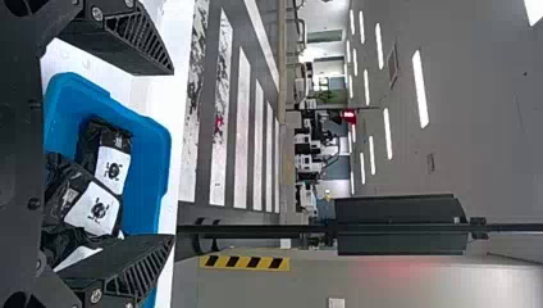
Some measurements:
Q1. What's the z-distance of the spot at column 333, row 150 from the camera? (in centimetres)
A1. 946.5 cm.

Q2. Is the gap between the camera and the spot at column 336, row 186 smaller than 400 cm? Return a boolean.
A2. False

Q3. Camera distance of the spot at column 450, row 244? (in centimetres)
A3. 157.1 cm.

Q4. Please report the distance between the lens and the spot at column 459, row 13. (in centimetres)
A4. 322.4 cm.

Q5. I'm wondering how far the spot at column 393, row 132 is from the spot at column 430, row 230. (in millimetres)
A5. 5166 mm.

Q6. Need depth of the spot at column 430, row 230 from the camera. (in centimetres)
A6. 150.1 cm.

